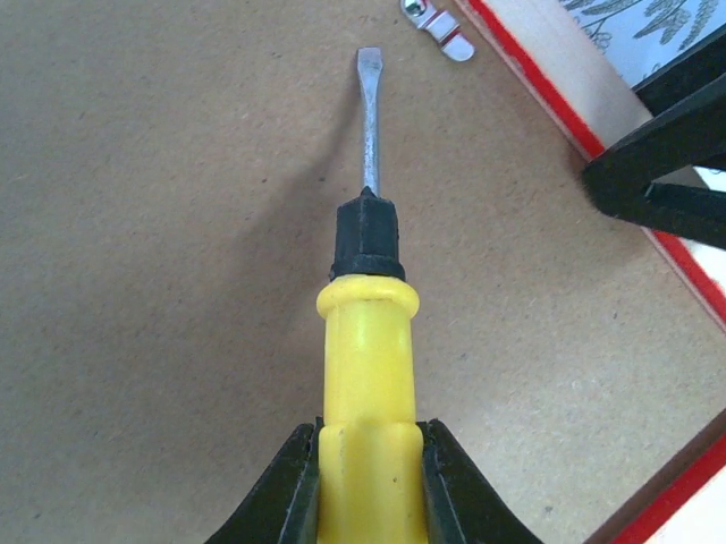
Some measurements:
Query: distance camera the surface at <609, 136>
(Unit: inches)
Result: 5.0
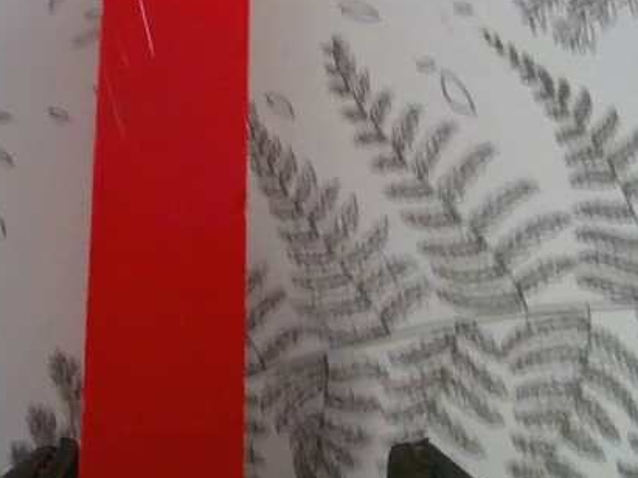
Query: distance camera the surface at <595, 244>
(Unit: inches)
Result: 4.9
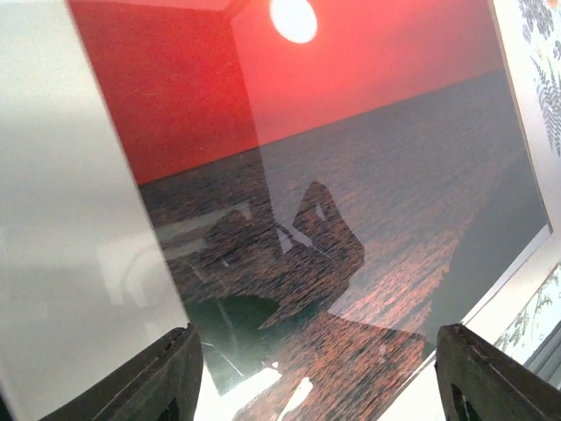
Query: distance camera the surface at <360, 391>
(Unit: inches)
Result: 6.9
